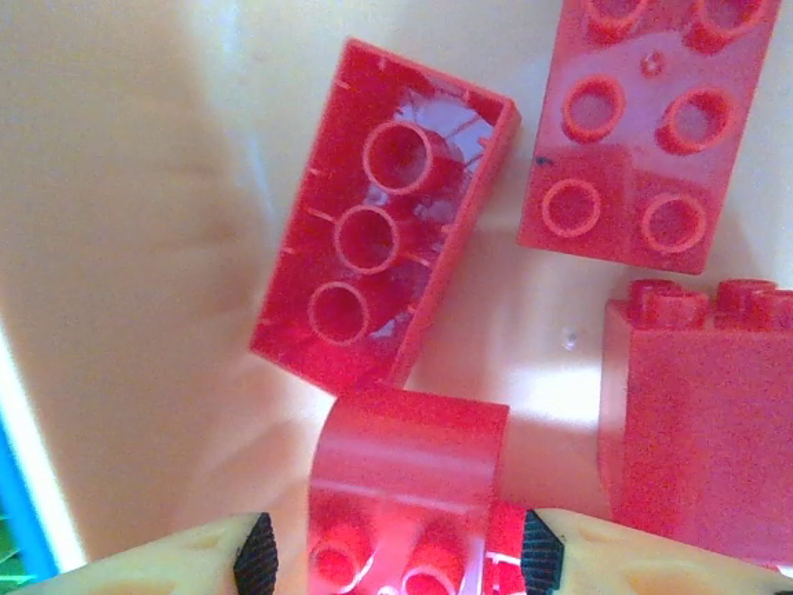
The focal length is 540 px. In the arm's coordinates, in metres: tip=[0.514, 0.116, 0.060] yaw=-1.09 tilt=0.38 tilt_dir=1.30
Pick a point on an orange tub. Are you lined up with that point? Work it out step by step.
Orange tub: pixel (115, 276)
Where the gripper would land: (399, 536)
Error right in the image ~ -0.054 m
Error up in the image ~ 0.045 m
Image right, in the arm's axes = (cos(yaw), sin(yaw)) = (cos(-1.09), sin(-1.09)) = (0.462, -0.887)
Image up, in the arm's axes = (-sin(yaw), cos(yaw)) = (0.887, 0.462)
Move = error right * image right + error up * image up = -0.054 * (0.462, -0.887) + 0.045 * (0.887, 0.462) = (0.015, 0.069) m
Target = tip + move = (0.514, 0.116) + (0.015, 0.069) = (0.529, 0.185) m
Length of the move = sqrt(0.015**2 + 0.069**2) = 0.071 m
Lined up (within 0.02 m)? 0.071 >= 0.02, so no
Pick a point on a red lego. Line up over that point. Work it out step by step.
Red lego: pixel (403, 476)
Where the gripper would land: (399, 536)
Error right in the image ~ 0.000 m
Error up in the image ~ 0.011 m
Image right, in the arm's axes = (cos(yaw), sin(yaw)) = (cos(-1.09), sin(-1.09)) = (0.462, -0.887)
Image up, in the arm's axes = (-sin(yaw), cos(yaw)) = (0.887, 0.462)
Move = error right * image right + error up * image up = 0.000 * (0.462, -0.887) + 0.011 * (0.887, 0.462) = (0.010, 0.005) m
Target = tip + move = (0.514, 0.116) + (0.010, 0.005) = (0.524, 0.121) m
Length of the move = sqrt(0.010**2 + 0.005**2) = 0.011 m
Lined up before moving (within 0.02 m)? 0.011 < 0.02, so yes
